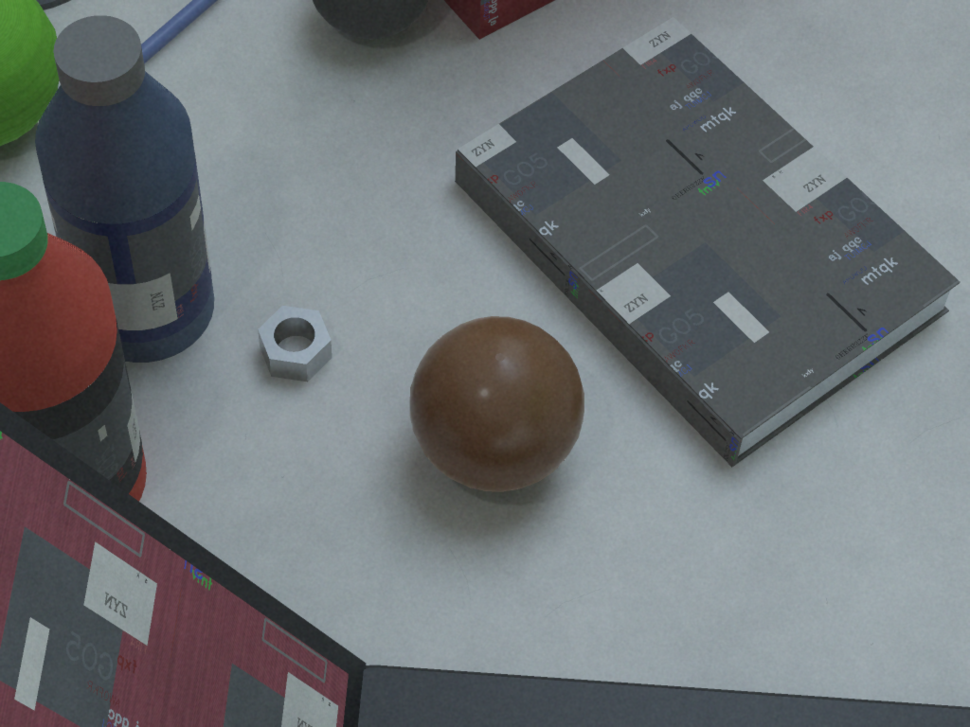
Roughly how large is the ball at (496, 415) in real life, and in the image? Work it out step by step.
Physical size ≈ 6.5 cm
Edges: (496, 316), (496, 490)
Size in pixels = 490 − 316 = 174 px
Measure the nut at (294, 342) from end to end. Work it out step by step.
Physical size ≈ 3.2 cm
Edges: (280, 306), (309, 378)
Size in pixels = √((309 − 280)² + (378 − 306)²) = 78 px
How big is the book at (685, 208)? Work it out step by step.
Physical size ≈ 17.7 cm
Edges: (563, 83), (851, 380)
Size in pixels = √((851 − 563)² + (380 − 83)²) = 414 px
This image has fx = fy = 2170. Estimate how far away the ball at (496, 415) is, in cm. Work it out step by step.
Depth = focal length × physical size ÷ size in pixels = 2170 × 6.5 ÷ 174 = 81.1 cm
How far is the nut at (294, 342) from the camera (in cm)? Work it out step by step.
Depth = focal length × physical size ÷ size in pixels = 2170 × 3.2 ÷ 78 = 89.0 cm
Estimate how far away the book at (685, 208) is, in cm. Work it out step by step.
Depth = focal length × physical size ÷ size in pixels = 2170 × 17.7 ÷ 414 = 92.8 cm
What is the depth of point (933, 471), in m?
0.852
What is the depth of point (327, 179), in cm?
91.8
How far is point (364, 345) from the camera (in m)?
0.875
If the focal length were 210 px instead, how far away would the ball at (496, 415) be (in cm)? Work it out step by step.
Depth = focal length × physical size ÷ size in pixels = 210 × 6.5 ÷ 174 = 7.8 cm
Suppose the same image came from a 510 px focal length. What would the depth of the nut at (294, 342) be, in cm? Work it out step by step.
Depth = focal length × physical size ÷ size in pixels = 510 × 3.2 ÷ 78 = 20.9 cm
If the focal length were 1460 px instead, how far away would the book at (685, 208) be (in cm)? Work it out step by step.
Depth = focal length × physical size ÷ size in pixels = 1460 × 17.7 ÷ 414 = 62.4 cm
